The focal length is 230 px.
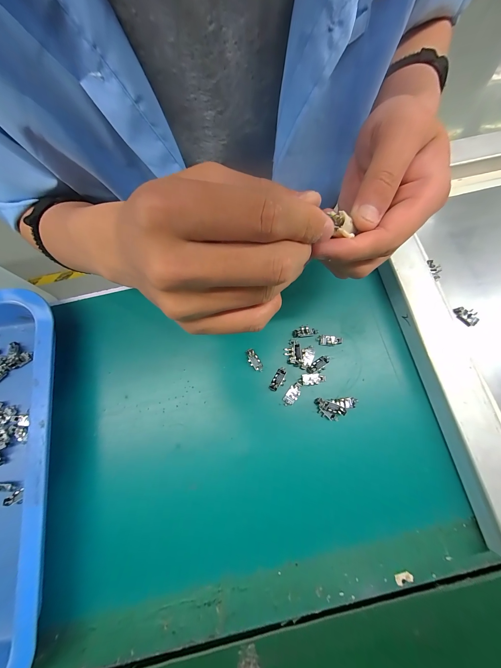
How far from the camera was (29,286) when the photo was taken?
0.976m

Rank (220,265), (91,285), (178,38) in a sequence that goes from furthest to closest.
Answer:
(91,285)
(178,38)
(220,265)

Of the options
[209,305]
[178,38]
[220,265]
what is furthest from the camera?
[178,38]

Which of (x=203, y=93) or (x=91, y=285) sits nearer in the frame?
(x=203, y=93)

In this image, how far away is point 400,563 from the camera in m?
0.214

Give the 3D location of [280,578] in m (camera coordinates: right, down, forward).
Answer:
(0.027, 0.218, 0.212)

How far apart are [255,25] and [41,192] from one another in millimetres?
230

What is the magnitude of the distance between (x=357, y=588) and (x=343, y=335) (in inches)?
9.09

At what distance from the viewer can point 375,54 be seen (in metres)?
0.185

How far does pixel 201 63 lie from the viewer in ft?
0.521

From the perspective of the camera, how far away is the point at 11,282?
87.6cm

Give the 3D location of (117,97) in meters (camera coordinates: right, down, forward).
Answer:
(-0.097, -0.172, 0.165)

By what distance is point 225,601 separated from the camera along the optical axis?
8.26 inches

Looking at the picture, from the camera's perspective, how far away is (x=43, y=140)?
0.590ft

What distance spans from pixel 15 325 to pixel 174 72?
0.295 metres

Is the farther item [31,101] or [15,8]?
[31,101]

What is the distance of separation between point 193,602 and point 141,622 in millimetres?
48

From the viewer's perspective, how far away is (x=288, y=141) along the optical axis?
19.7 centimetres

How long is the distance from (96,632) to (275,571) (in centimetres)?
16.7

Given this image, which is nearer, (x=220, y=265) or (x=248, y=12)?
(x=220, y=265)

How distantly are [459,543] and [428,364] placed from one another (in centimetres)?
16.2

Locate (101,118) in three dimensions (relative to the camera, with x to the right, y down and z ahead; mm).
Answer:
(-125, -181, 191)

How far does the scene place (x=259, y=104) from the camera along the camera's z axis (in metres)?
0.200
